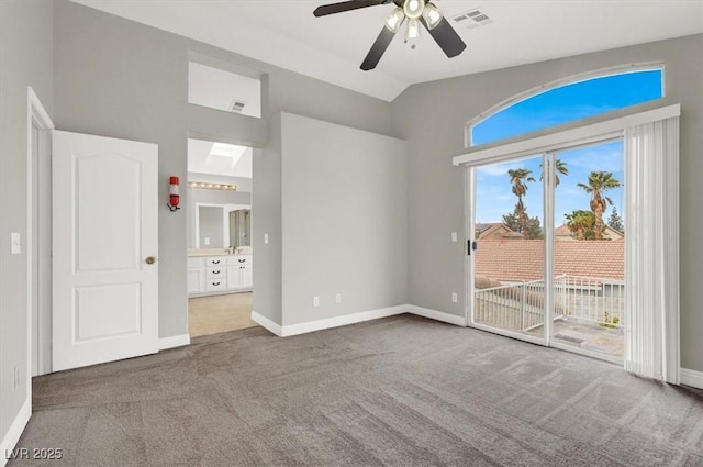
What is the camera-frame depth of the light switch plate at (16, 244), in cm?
216.2
